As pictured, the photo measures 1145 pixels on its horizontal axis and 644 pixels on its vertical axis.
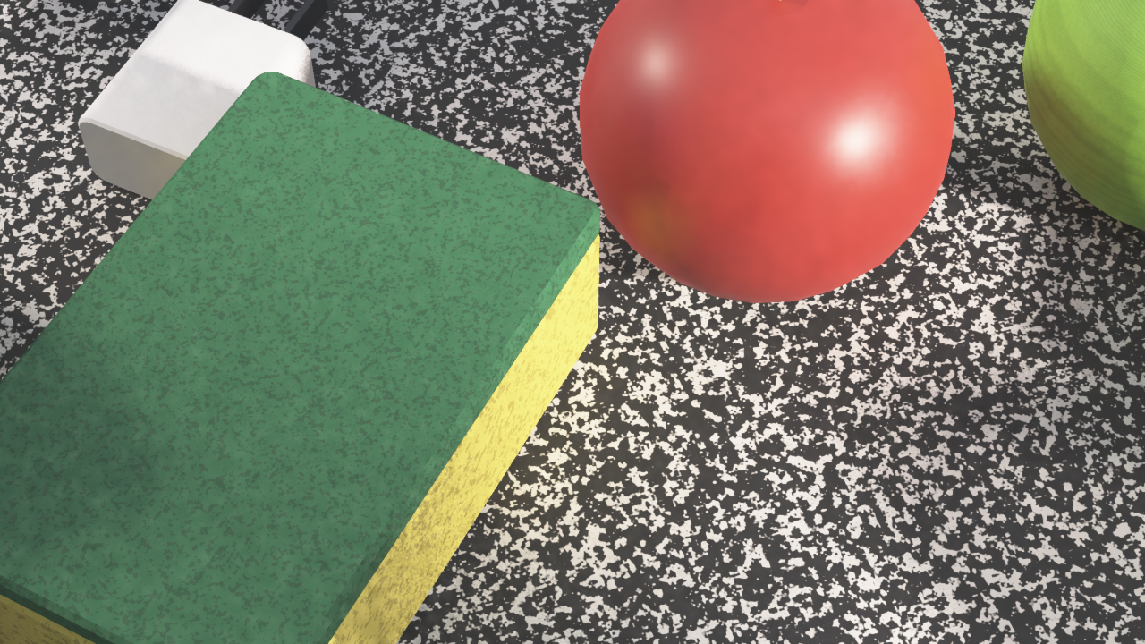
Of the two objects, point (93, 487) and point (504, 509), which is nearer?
point (93, 487)

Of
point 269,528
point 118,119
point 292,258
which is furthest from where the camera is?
point 118,119

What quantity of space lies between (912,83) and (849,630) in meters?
0.09

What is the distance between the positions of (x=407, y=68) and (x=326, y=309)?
93 mm

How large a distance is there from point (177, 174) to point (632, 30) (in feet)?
0.27

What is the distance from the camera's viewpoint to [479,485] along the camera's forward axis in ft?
1.09

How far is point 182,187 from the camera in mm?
339

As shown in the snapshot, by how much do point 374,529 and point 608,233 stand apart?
0.10 meters

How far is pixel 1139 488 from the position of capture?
13.61 inches

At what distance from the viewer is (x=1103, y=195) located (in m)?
0.36

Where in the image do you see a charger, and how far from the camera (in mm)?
(187, 87), 375 mm

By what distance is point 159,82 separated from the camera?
1.233 feet

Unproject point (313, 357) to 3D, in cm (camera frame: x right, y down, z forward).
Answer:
(-4.1, 0.6, 31.9)

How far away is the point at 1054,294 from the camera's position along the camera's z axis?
370 mm

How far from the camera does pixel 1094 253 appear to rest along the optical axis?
1.232 ft

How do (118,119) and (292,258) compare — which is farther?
(118,119)

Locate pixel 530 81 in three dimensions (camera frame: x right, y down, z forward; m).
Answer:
(-0.009, -0.048, 0.401)

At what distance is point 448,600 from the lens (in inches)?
13.10
